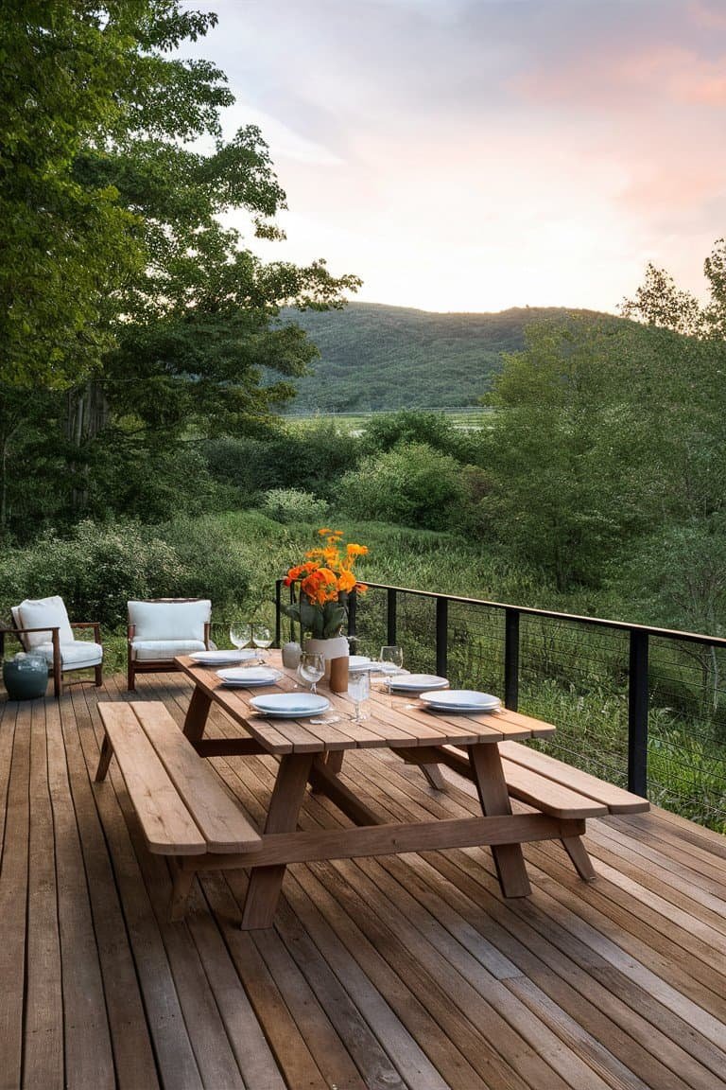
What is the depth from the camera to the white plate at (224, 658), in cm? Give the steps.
Opposite edges: (190, 659), (259, 656)
Real span parallel to the image plane ≈ 33.5 cm
Span in the image = √((259 − 190)² + (659 − 656)²) = 69 px
Focal length ≈ 900 px
Distance from the camera = focal length × real span / span in the image = 900 × 33.5 / 69 = 437.0 cm
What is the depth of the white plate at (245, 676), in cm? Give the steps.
Opposite edges: (218, 678), (282, 674)
Real span parallel to the image plane ≈ 26.9 cm
Span in the image = √((282 − 218)² + (678 − 674)²) = 64 px
Distance from the camera = focal length × real span / span in the image = 900 × 26.9 / 64 = 378.3 cm
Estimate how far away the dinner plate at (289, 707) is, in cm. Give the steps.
Opposite edges: (249, 704), (330, 704)
Real span parallel to the image plane ≈ 28.7 cm
Span in the image = 330 − 249 = 81 px
Distance from the camera = focal length × real span / span in the image = 900 × 28.7 / 81 = 318.9 cm
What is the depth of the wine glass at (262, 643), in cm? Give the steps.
Opposite edges: (262, 623), (262, 662)
Real span parallel to the image plane ≈ 19.4 cm
Span in the image = 662 − 623 = 39 px
Distance from the camera = focal length × real span / span in the image = 900 × 19.4 / 39 = 447.7 cm
